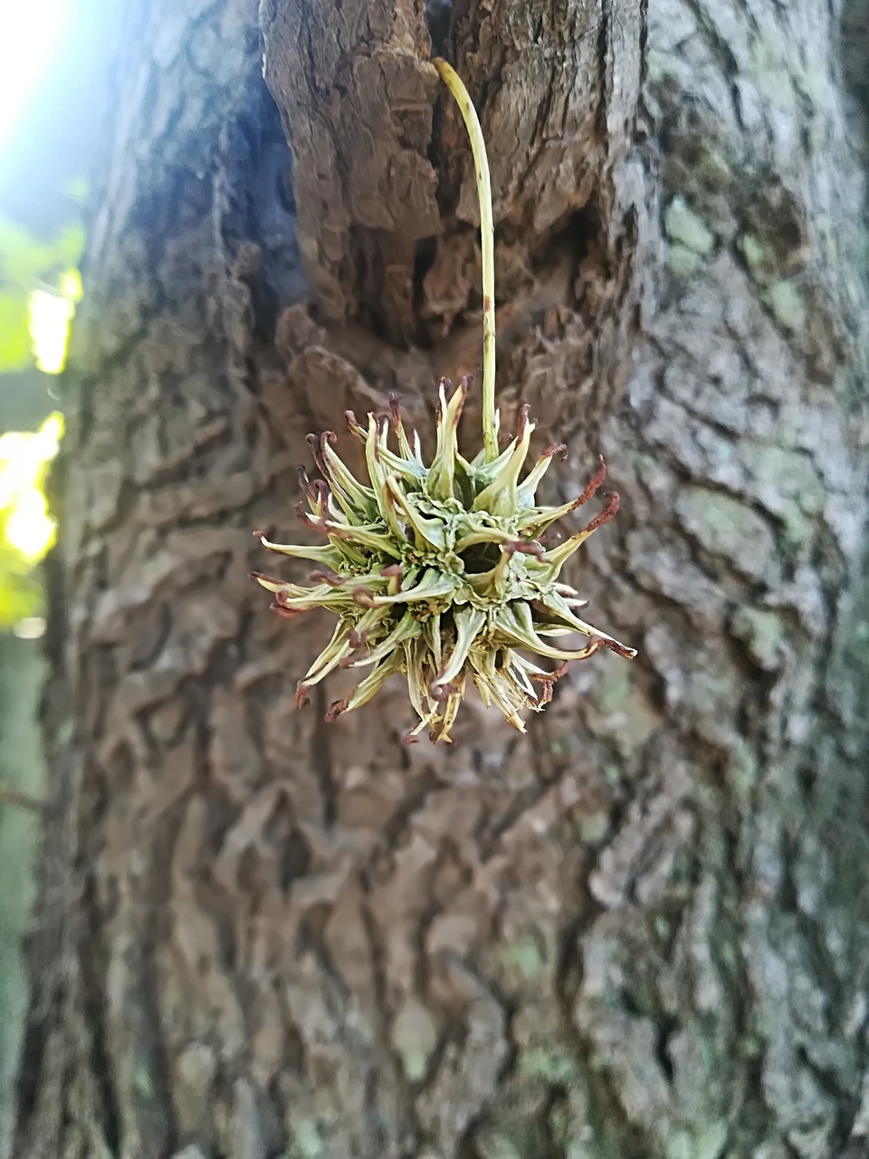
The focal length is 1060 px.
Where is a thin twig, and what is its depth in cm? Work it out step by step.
Pixel: (484, 241)
Edge pixels: (443, 61), (495, 456)
Apparent span = √((495 − 443)² + (456 − 61)²) = 398 px
Actual span ≈ 4.2 cm
Depth = focal length × actual span / apparent span = 1060 × 4.2 / 398 = 11.2 cm
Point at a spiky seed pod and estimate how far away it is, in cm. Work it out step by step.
Pixel: (442, 549)
Edge pixels: (437, 739), (451, 71)
Apparent span = √((451 − 437)² + (739 − 71)²) = 668 px
Actual span ≈ 6.4 cm
Depth = focal length × actual span / apparent span = 1060 × 6.4 / 668 = 10.2 cm
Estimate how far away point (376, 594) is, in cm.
9.9
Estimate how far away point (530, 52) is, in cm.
12.2
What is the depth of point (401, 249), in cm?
14.2
